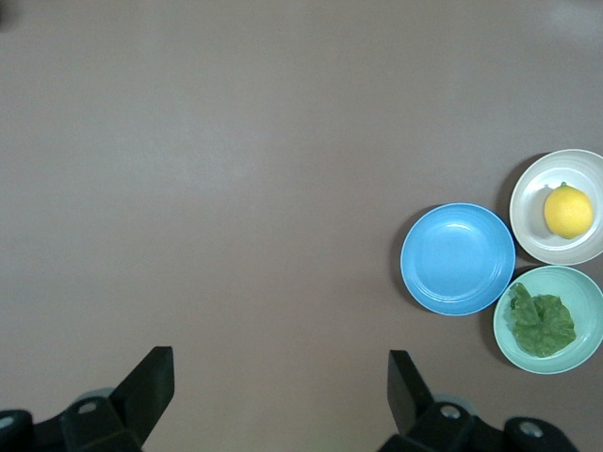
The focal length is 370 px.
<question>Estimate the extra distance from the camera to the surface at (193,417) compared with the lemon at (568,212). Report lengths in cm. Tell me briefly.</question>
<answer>Around 11.0 cm, I think.</answer>
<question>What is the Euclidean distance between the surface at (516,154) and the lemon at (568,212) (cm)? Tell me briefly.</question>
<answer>Around 12.6 cm, point to point.</answer>
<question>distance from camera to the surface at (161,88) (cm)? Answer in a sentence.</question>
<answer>The camera is 62.7 cm from the surface at (161,88).</answer>
